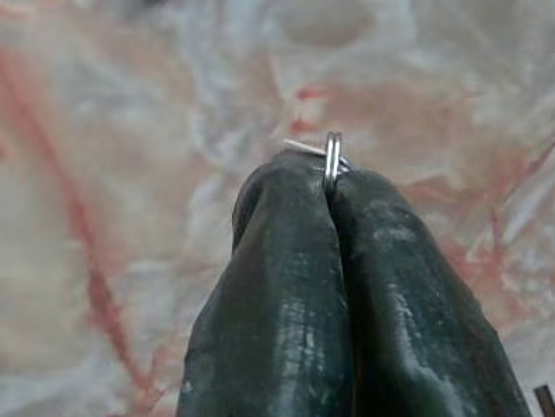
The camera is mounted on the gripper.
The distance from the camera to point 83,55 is 29.4 centimetres.
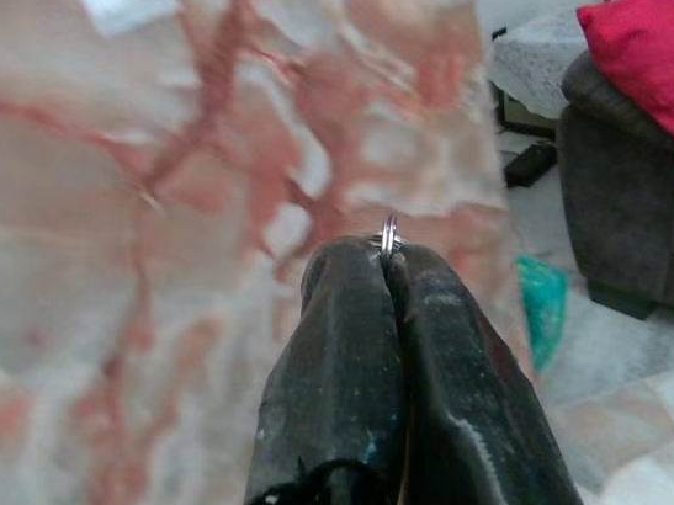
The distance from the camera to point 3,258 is 18.0 centimetres.
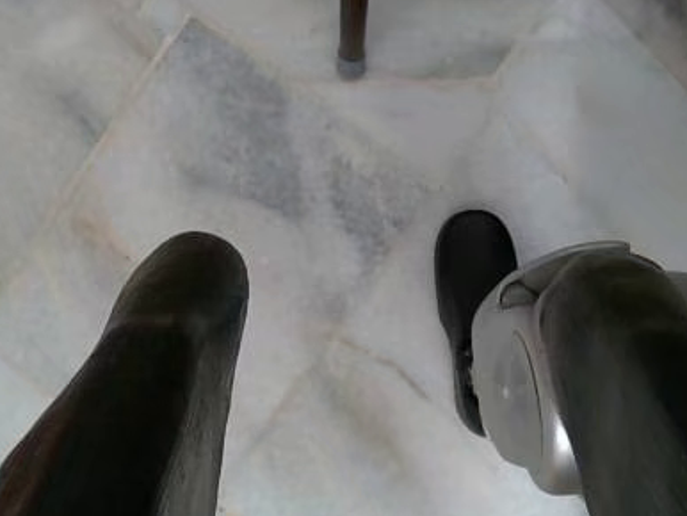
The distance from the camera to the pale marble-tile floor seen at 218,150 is 64.2 centimetres.
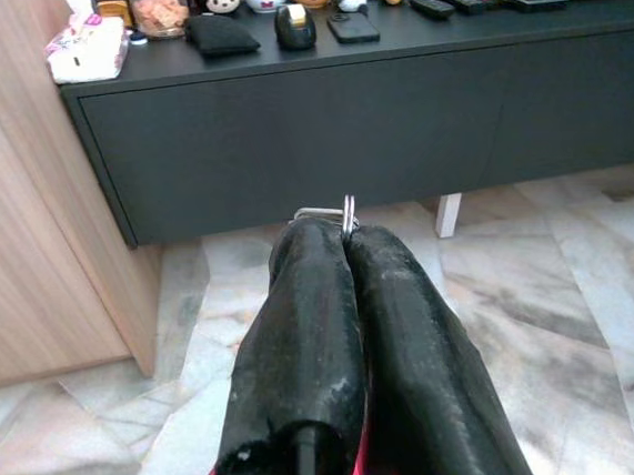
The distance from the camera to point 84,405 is 89.2 centimetres.
